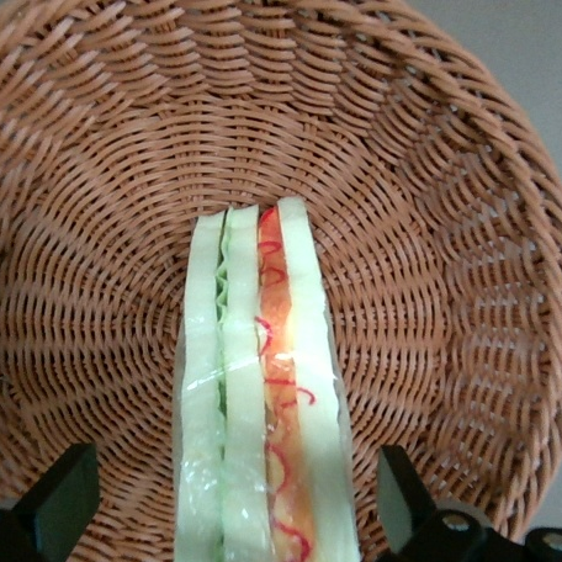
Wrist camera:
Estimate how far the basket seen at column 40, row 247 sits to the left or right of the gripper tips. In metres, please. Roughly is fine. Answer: Probably 0.10 metres left.
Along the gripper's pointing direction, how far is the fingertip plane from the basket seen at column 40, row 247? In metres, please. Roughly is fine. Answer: Something like 0.07 metres.
